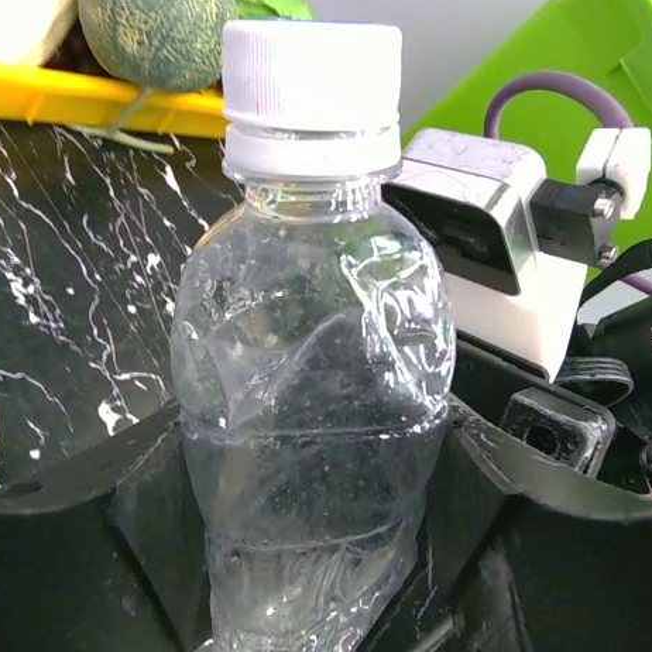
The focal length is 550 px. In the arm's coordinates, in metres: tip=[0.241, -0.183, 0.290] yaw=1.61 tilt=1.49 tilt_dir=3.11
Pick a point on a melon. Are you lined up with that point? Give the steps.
Melon: pixel (151, 27)
Where the gripper would land if it went straight down: (23, 552)
Offset right in the image ≈ -0.050 m (as if seen from straight overhead; perspective puts the point's pixel right of the landing spot)
Offset up in the image ≈ 0.322 m
Image right, in the arm's axes = (cos(yaw), sin(yaw)) = (cos(1.61), sin(1.61)) = (-0.039, 0.999)
Image up, in the arm's axes = (-sin(yaw), cos(yaw)) = (-0.999, -0.039)
Move = offset right × image right + offset up × image up = -0.050 × (-0.039, 0.999) + 0.322 × (-0.999, -0.039) = (-0.320, -0.063) m
New position = tip + move = (0.241, -0.183) + (-0.320, -0.063) = (-0.079, -0.246) m
Length of the move = √((-0.320)² + (-0.063)²) = 0.326 m
Lined up (within 0.02 m)? 0.326 ≥ 0.02, so no
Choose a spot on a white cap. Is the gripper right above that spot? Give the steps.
White cap: pixel (305, 76)
Where the gripper would land if it went straight down: (23, 552)
Offset right in the image ≈ -0.056 m (as if seen from straight overhead; perspective puts the point's pixel right of the landing spot)
Offset up in the image ≈ 0.010 m
Image right, in the arm's axes = (cos(yaw), sin(yaw)) = (cos(1.61), sin(1.61)) = (-0.039, 0.999)
Image up, in the arm's axes = (-sin(yaw), cos(yaw)) = (-0.999, -0.039)
Move = offset right × image right + offset up × image up = -0.056 × (-0.039, 0.999) + 0.010 × (-0.999, -0.039) = (-0.008, -0.056) m
New position = tip + move = (0.241, -0.183) + (-0.008, -0.056) = (0.233, -0.239) m
Length of the move = √((-0.008)² + (-0.056)²) = 0.057 m
Lined up (within 0.02 m)? 0.057 ≥ 0.02, so no
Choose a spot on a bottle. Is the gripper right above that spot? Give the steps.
Bottle: pixel (312, 340)
Where the gripper would land if it went straight down: (23, 552)
Offset right in the image ≈ -0.036 m (as if seen from straight overhead; perspective puts the point's pixel right of the landing spot)
Offset up in the image ≈ -0.020 m (as if seen from straight overhead; perspective puts the point's pixel above the landing spot)
Image right, in the arm's axes = (cos(yaw), sin(yaw)) = (cos(1.61), sin(1.61)) = (-0.039, 0.999)
Image up, in the arm's axes = (-sin(yaw), cos(yaw)) = (-0.999, -0.039)
Move = offset right × image right + offset up × image up = -0.036 × (-0.039, 0.999) + (-0.020) × (-0.999, -0.039) = (0.021, -0.035) m
New position = tip + move = (0.241, -0.183) + (0.021, -0.035) = (0.262, -0.218) m
Length of the move = √(0.021² + (-0.035)²) = 0.041 m
Lined up (within 0.02 m)? 0.041 ≥ 0.02, so no
